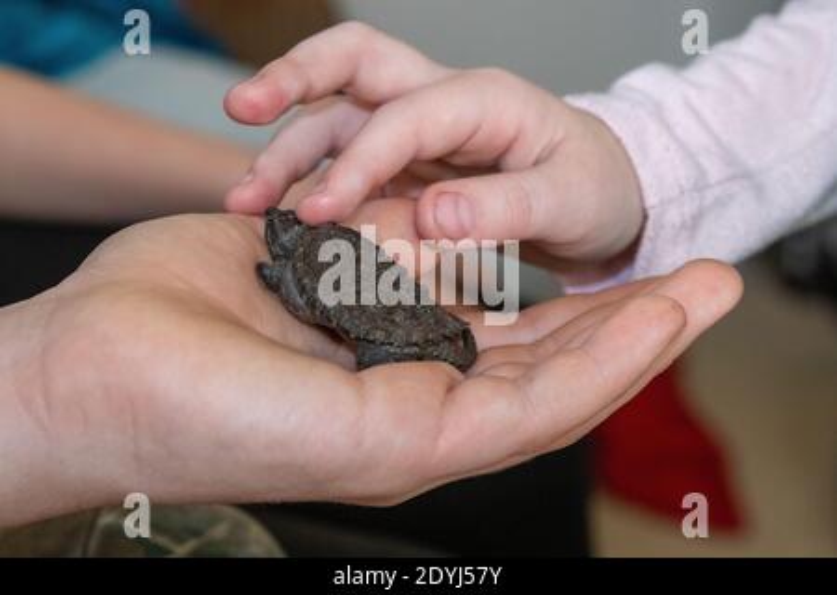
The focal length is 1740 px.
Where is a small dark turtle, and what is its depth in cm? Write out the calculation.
Location: (358, 317)
Edges: (265, 237), (469, 367)
Size in the image = √((469 − 265)² + (367 − 237)²) = 242 px
Physical size ≈ 4.2 cm
Depth = focal length × physical size ÷ size in the image = 1740 × 4.2 ÷ 242 = 30.2 cm
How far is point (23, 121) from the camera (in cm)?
39.7
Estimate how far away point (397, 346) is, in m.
0.30
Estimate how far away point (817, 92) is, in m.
0.35
